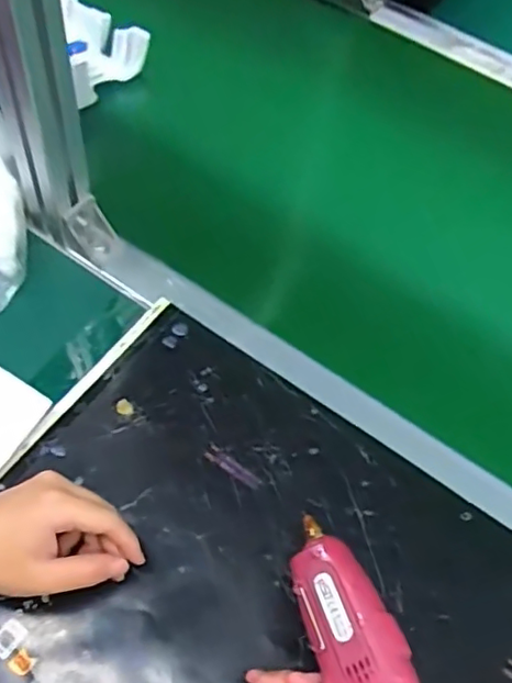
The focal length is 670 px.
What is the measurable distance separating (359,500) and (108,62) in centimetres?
51.0

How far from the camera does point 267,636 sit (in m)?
0.435

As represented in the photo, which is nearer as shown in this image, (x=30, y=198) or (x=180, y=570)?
(x=180, y=570)

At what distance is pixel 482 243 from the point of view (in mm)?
837

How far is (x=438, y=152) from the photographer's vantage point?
0.798 m

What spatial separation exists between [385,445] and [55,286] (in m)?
0.307

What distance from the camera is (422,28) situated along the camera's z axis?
80.6 centimetres

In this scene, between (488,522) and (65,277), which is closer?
(488,522)

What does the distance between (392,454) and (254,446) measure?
0.349ft

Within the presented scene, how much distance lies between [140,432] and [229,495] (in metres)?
0.085

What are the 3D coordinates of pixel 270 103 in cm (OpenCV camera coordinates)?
(1.3, -25.6, 79.0)

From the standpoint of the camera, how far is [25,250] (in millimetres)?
583

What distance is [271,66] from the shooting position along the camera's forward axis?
31.80 inches

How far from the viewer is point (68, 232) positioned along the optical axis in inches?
23.04

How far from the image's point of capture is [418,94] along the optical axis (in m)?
0.785

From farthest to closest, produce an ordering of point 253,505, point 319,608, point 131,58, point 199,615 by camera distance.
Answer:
point 131,58
point 253,505
point 199,615
point 319,608

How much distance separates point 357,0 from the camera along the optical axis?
82.9cm

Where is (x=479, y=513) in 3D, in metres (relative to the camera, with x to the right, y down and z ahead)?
(0.164, 0.129, 0.499)

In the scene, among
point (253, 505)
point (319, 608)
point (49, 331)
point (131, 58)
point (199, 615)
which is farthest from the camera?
point (131, 58)

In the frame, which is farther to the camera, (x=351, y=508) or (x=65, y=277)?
(x=65, y=277)

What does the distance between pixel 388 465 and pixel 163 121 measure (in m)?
0.455

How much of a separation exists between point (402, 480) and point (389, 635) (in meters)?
0.166

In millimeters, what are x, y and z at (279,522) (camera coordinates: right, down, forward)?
(17, 134, 482)
